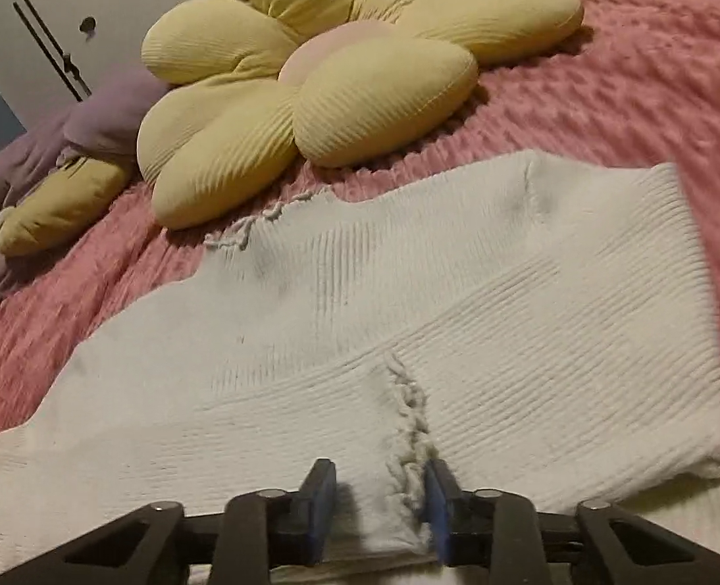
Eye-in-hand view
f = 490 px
Depth estimate for the spot at (229, 180), please. I need it in metres. Number only. 0.38
Depth estimate for the spot at (651, 423), please. I need it in metres. Number only. 0.12
Depth estimate for the spot at (169, 306), please. I need it in metres. Number only. 0.31
Depth estimate for the spot at (271, 374), please. I need it in metres. Number only. 0.22
